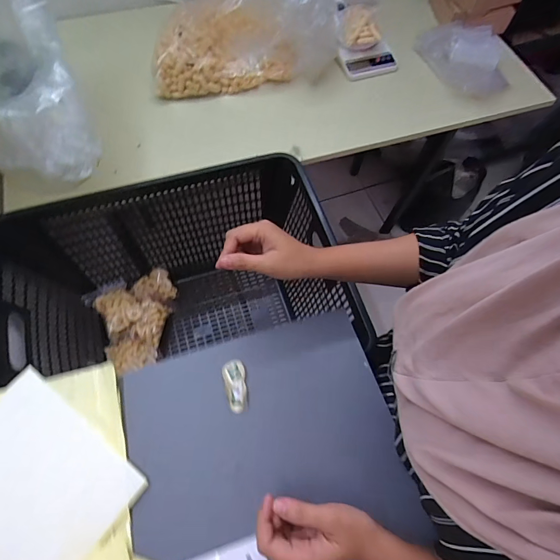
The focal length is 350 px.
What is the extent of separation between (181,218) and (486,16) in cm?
90.2

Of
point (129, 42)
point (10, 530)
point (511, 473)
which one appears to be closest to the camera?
point (511, 473)

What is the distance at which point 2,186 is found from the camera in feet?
1.991

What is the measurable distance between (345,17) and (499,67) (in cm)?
38.7

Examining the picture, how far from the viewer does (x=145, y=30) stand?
2.958 ft

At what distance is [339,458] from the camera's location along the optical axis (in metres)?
0.378

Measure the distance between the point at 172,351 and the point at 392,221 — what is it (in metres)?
1.087

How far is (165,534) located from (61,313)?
1.744ft

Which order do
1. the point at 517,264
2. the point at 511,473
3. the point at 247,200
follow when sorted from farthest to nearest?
the point at 247,200
the point at 517,264
the point at 511,473

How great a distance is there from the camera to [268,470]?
371mm

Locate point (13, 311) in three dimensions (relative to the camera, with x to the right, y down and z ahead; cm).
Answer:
(-45.6, 5.4, 59.6)

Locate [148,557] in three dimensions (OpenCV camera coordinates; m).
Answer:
(-0.128, 0.269, 0.338)

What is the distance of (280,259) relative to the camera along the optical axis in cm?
37.2

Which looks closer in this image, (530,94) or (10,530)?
(10,530)

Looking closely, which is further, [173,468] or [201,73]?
[201,73]

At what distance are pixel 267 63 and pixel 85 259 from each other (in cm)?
60.6

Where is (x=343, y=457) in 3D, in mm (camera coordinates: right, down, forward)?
(69, 193, 379)

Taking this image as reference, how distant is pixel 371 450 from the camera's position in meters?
0.381

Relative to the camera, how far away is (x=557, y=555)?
172 millimetres

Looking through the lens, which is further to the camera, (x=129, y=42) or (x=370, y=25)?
(x=129, y=42)

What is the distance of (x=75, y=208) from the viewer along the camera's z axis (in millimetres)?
628

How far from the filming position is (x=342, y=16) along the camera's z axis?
0.858 metres

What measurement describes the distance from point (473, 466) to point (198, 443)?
272 mm
